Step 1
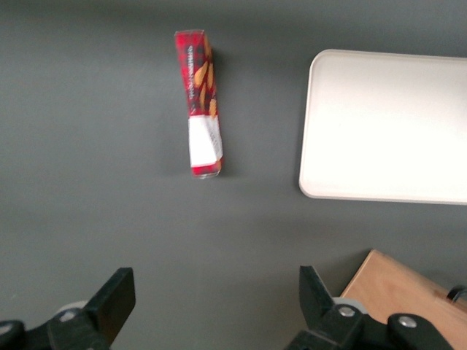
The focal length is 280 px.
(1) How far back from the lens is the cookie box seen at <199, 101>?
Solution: Approximately 43.0 centimetres.
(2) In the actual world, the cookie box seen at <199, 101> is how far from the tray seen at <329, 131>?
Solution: My estimate is 25.2 centimetres.
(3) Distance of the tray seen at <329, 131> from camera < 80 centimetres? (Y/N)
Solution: Y
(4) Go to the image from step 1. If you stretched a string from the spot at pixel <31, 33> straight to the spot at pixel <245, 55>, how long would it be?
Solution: Roughly 37.0 centimetres in a straight line.
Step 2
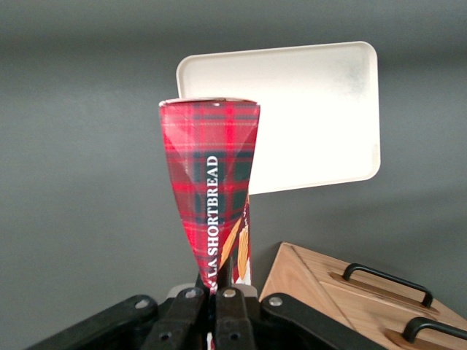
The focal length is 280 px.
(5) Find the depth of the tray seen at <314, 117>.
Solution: 54.9 centimetres from the camera.
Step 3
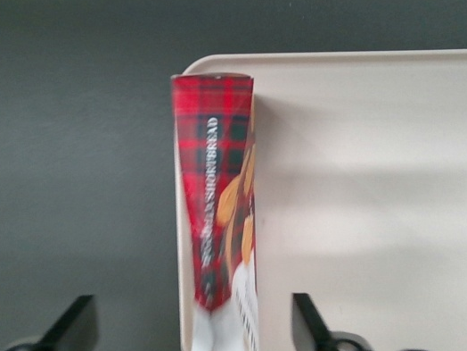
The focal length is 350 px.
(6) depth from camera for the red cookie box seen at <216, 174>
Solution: Roughly 16.9 centimetres.
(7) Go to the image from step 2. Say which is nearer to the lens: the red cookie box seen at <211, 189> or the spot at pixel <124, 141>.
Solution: The red cookie box seen at <211, 189>, by the look of it.
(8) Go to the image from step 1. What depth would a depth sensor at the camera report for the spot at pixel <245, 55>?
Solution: The depth is 50.3 centimetres.
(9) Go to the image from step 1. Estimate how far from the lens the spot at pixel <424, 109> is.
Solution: 52.7 centimetres or so.
